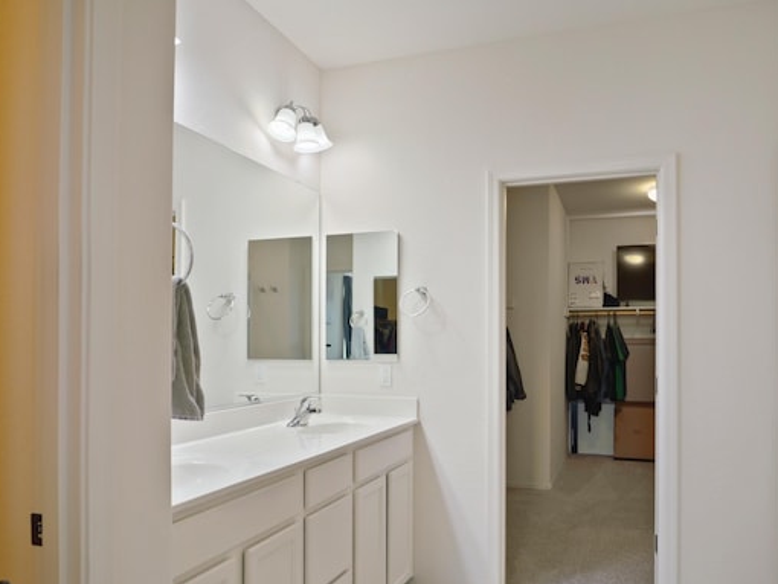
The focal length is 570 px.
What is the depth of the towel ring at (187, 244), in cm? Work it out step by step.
Edge pixels: (177, 222), (185, 281)
True size ≈ 21.9 cm
Size in pixels = √((185 − 177)² + (281 − 222)²) = 60 px
Depth = focal length × true size / size in pixels = 570 × 21.9 / 60 = 208.1 cm
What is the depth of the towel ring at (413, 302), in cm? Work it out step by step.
Edge pixels: (414, 286), (414, 318)
True size ≈ 16.3 cm
Size in pixels = 318 − 286 = 32 px
Depth = focal length × true size / size in pixels = 570 × 16.3 / 32 = 290.3 cm
